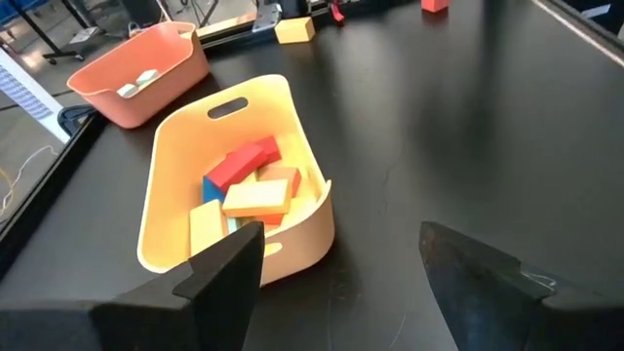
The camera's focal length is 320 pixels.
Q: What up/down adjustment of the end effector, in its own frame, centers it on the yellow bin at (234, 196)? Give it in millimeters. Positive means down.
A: 60
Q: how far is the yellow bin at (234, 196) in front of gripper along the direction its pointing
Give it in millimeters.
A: 174
